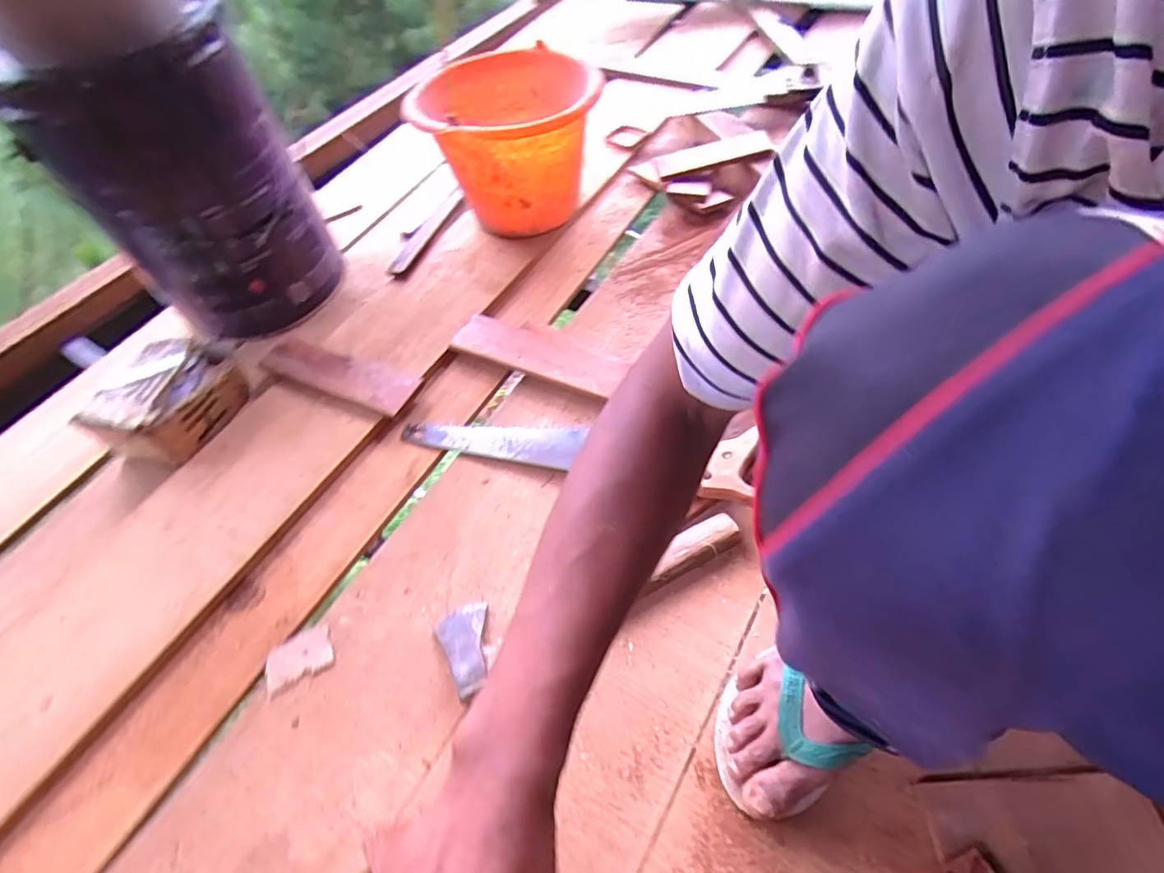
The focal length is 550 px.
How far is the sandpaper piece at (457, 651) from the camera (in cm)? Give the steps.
Edges: (466, 604), (466, 702)
Real span ≈ 9.6 cm
Apparent span = 702 − 604 = 98 px
Distance from the camera = focal length × real span / apparent span = 550 × 9.6 / 98 = 53.9 cm
